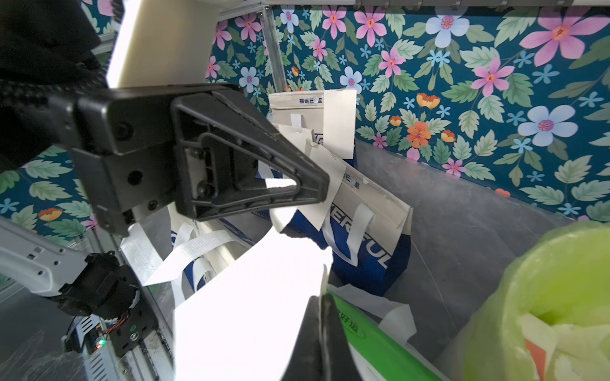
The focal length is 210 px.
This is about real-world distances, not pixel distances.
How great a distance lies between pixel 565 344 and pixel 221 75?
0.950 meters

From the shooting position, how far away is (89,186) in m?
0.096

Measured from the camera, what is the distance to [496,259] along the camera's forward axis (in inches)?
17.81

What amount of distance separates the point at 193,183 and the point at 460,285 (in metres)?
0.506

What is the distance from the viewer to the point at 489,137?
1.763ft

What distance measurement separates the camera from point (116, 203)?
0.314 ft

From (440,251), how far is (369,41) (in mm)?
543

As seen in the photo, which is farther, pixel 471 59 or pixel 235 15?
pixel 235 15

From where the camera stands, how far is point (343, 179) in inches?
12.50

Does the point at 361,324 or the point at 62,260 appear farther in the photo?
the point at 62,260

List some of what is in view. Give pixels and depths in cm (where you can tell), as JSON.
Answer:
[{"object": "small white scrap", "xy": [281, 216]}, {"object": "bin", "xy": [544, 281]}, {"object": "blue bags", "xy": [363, 257], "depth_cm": 33.3}, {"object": "sheet", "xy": [247, 313]}]

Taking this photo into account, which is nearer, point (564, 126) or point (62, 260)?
point (62, 260)

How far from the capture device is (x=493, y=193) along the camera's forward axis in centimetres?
57.4

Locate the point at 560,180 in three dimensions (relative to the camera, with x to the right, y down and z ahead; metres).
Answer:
(0.560, -0.010, 0.485)

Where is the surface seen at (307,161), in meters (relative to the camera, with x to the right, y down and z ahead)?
(-0.004, -0.012, 0.110)

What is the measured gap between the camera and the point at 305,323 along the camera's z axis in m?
0.079

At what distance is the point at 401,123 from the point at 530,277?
1.919ft

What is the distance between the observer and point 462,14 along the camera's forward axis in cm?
44.7
